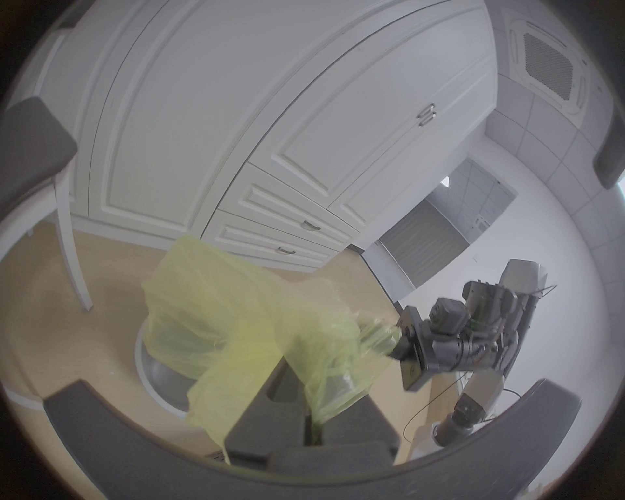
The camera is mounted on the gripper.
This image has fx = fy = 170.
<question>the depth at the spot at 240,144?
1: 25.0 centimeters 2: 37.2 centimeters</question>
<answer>2</answer>
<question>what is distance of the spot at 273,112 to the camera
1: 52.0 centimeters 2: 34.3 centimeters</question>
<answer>2</answer>
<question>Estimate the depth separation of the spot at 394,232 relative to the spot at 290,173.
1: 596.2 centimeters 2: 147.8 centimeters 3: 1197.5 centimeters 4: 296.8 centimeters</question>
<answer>1</answer>
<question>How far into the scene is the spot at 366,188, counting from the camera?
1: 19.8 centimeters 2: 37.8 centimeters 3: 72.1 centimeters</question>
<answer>3</answer>
